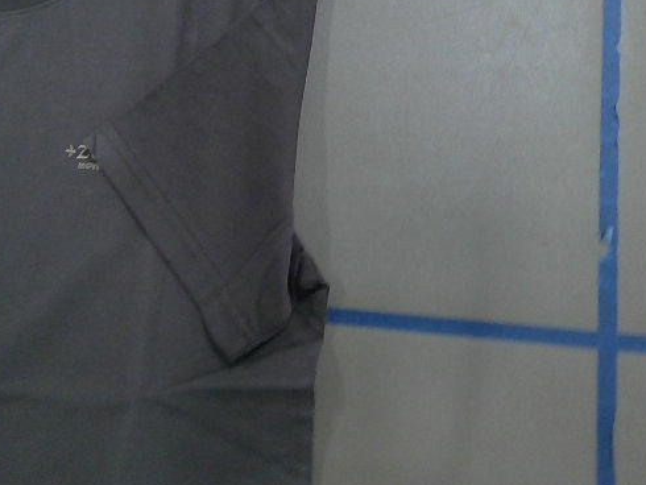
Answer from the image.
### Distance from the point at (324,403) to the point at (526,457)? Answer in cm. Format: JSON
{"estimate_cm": 11.1}

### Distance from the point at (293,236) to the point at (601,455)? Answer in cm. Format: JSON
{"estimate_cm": 20.4}

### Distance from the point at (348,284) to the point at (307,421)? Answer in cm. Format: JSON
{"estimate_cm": 8.1}

